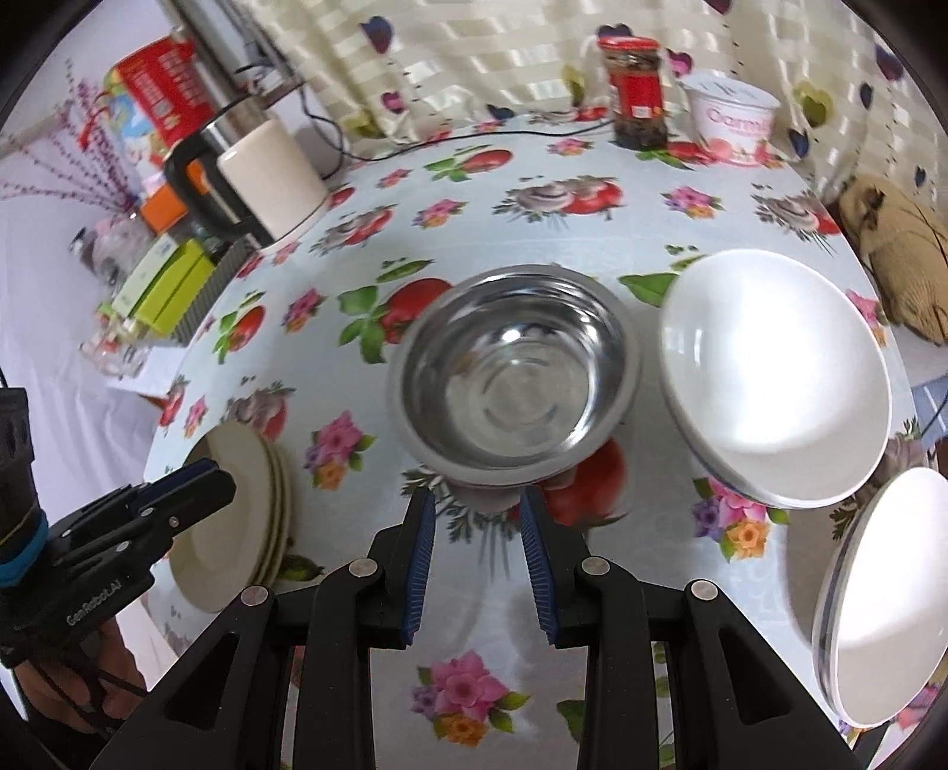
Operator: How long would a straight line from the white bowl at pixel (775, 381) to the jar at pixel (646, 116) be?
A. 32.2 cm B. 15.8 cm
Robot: A
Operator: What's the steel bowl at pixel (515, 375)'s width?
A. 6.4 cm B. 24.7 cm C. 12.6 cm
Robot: C
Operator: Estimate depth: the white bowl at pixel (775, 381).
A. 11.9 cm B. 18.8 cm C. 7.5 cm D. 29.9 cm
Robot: A
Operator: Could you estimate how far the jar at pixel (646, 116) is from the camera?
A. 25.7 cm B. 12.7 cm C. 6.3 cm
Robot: A
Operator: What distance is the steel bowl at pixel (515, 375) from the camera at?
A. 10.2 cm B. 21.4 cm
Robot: B
